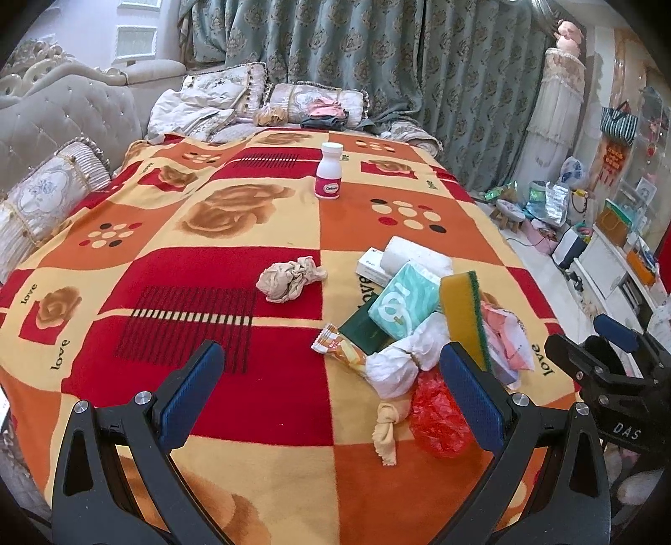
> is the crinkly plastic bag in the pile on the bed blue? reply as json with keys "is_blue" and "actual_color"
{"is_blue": false, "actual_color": "red"}
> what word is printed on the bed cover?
the word "love" is printed on it in a few places.
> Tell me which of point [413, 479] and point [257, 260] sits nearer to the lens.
Point [413, 479].
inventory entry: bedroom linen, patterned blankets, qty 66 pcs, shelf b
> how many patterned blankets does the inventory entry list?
66 pcs
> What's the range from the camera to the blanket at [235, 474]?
0.148 meters.
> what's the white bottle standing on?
the patterned blanket on the bed
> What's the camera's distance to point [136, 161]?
0.631 meters.
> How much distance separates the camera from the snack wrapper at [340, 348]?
0.234 meters.
